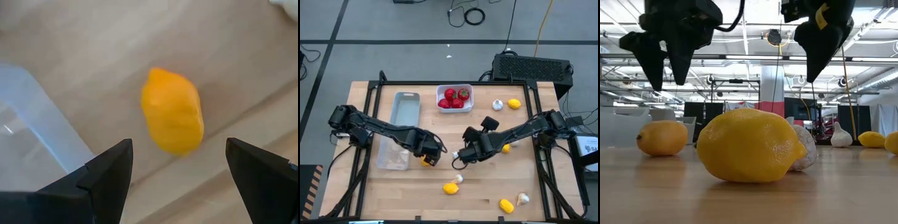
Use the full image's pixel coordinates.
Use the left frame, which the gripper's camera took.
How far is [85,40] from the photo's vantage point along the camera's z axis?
18.3 cm

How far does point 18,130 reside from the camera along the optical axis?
0.672 feet

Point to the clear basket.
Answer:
(18, 118)

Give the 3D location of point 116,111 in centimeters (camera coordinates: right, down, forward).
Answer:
(-3.2, 0.0, 20.0)

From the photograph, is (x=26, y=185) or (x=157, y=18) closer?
(x=157, y=18)

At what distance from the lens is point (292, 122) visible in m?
0.20

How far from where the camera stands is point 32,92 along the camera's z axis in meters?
0.17

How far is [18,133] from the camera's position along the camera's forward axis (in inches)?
8.10

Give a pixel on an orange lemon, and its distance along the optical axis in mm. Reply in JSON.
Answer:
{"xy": [172, 112], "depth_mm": 151}

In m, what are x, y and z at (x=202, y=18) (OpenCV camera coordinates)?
(0.048, -0.083, 0.177)

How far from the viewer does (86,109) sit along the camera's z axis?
0.20 meters

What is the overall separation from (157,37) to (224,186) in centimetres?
17.5

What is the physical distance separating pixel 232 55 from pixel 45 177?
228 millimetres

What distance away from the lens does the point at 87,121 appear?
0.666 ft

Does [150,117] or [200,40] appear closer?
[150,117]

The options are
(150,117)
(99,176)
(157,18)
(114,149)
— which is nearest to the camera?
(99,176)

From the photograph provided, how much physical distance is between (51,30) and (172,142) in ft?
0.47

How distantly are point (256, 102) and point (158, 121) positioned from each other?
11.0 cm

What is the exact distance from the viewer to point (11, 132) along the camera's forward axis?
8.09 inches
